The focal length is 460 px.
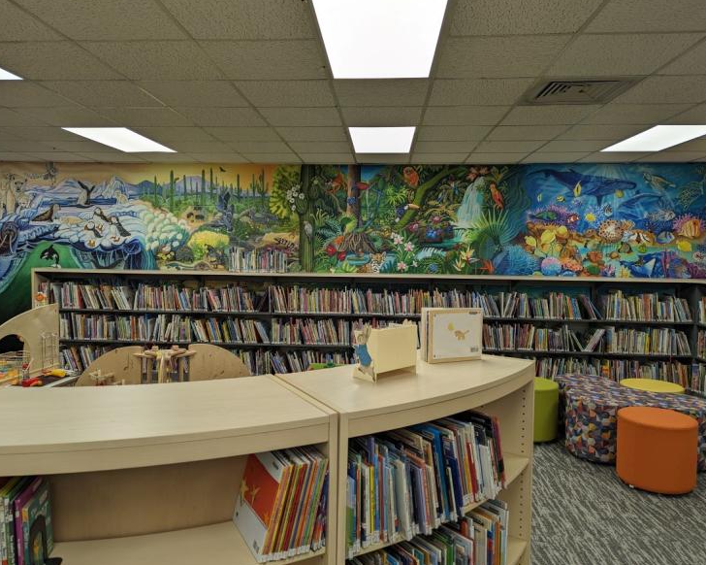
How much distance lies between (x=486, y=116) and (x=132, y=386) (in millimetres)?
3043

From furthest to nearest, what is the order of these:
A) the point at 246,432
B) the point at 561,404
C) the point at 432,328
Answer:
the point at 561,404, the point at 432,328, the point at 246,432

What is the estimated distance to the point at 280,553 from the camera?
1143 millimetres

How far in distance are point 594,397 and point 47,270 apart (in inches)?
232

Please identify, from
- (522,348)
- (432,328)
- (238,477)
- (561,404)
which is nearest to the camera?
(238,477)

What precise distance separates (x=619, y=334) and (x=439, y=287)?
200 cm

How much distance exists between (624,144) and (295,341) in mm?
3913

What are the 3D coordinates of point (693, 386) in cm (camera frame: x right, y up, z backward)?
(367, -112, -496)

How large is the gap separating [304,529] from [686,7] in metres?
2.47

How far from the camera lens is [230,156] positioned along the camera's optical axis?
503cm

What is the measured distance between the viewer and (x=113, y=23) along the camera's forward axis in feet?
7.06

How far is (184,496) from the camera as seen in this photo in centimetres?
129

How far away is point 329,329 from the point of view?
210 inches

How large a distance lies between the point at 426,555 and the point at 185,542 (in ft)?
2.31

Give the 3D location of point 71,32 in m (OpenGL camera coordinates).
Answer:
(-1.37, 1.22, -2.24)

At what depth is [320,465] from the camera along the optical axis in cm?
116

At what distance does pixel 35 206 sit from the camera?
18.6 feet

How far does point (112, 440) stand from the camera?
1.00 meters

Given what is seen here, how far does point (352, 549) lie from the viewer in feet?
4.02

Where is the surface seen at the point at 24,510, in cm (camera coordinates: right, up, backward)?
(-71, -49, -101)

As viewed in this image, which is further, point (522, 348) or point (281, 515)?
point (522, 348)

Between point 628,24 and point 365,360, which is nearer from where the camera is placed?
point 365,360

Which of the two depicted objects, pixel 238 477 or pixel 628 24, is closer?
pixel 238 477
